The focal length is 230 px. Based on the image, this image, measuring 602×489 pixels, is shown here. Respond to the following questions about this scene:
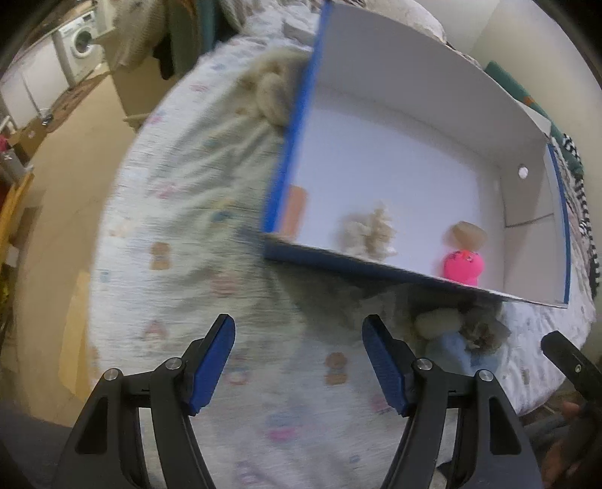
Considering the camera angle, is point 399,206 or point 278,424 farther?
point 399,206

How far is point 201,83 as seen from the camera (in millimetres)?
234

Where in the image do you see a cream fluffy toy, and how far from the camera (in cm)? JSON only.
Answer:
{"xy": [371, 234], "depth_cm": 19.1}

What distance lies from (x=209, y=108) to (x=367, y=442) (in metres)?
0.385

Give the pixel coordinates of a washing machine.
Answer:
(81, 39)

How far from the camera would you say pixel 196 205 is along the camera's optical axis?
19.3 centimetres

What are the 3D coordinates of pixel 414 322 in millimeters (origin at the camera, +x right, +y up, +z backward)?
(108, -62, -192)

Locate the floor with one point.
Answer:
(67,169)

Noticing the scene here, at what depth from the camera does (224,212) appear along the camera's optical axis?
0.193m

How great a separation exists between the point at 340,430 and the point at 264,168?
0.816 ft

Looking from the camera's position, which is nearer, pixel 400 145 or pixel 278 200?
pixel 278 200

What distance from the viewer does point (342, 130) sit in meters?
0.222

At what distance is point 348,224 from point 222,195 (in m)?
0.119

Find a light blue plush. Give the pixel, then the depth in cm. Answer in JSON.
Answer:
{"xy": [456, 354], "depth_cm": 14.4}

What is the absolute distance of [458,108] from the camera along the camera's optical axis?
0.618 feet

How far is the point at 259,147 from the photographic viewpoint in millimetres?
229

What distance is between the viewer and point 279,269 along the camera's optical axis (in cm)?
18.7

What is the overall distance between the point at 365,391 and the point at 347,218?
155 millimetres

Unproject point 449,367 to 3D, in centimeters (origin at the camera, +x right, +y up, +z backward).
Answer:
(12.6, -9.2, -14.6)

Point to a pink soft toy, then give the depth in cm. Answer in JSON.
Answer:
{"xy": [461, 265], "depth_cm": 19.5}

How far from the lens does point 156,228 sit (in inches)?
6.99

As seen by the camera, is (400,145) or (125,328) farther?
(400,145)
